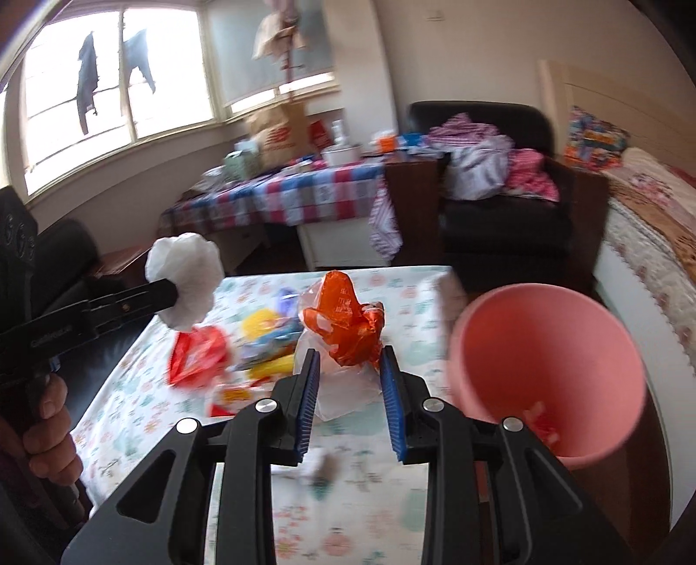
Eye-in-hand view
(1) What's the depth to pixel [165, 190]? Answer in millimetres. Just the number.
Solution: 1279
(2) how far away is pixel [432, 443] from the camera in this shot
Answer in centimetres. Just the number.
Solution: 6.6
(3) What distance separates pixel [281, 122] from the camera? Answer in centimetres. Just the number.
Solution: 119.0
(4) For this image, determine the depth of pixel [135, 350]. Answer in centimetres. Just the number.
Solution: 34.8
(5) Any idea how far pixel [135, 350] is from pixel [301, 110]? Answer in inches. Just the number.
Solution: 53.9
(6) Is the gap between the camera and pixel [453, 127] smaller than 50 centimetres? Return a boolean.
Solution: false
